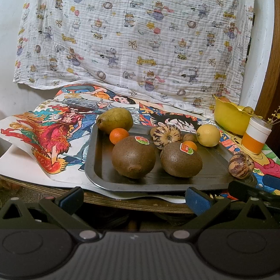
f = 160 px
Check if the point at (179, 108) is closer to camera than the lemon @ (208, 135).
no
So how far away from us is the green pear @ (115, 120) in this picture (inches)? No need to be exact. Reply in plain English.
From the lens, the green pear @ (115, 120) is about 11 in away.
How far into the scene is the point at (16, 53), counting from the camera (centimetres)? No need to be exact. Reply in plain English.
In this image, the depth of the point at (16, 53) is roughly 47 cm.
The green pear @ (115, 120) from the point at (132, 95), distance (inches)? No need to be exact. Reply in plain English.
A string stretched from the green pear @ (115, 120) to the point at (132, 95) would measure 13 in.
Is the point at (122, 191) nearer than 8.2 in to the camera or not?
yes
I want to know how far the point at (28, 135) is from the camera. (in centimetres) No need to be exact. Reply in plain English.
The z-distance from the camera to the point at (28, 135) is 20 cm.
